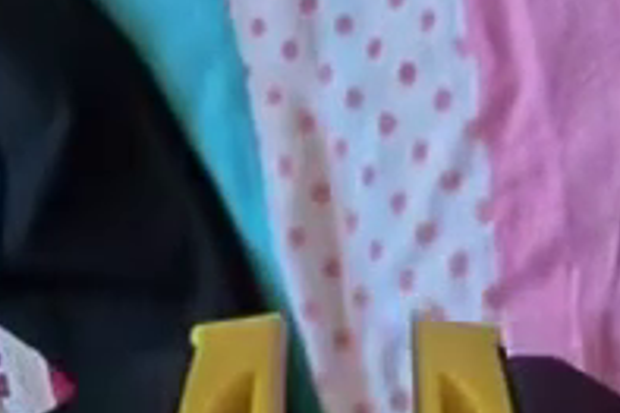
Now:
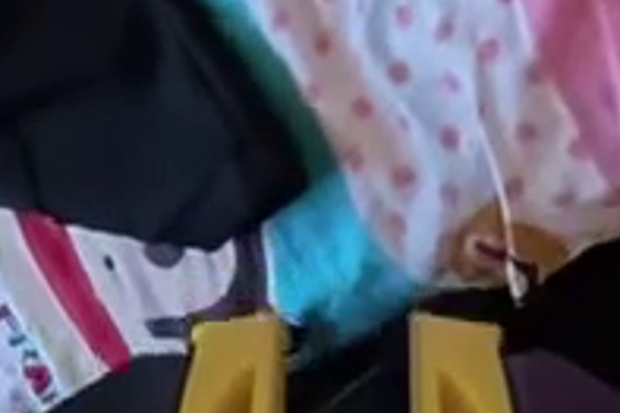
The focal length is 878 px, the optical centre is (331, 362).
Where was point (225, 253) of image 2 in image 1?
out of view
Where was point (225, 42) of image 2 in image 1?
[256, 305]
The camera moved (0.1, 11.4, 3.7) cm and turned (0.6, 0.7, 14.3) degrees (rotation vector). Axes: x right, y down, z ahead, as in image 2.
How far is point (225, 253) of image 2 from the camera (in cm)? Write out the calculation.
In image 1: out of view, so can't triangulate
Depth ≈ 37.6 cm
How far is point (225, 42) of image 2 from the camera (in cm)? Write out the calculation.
In image 1: (256, 305)
Lens distortion: too large to triangulate
Depth ≈ 33.0 cm
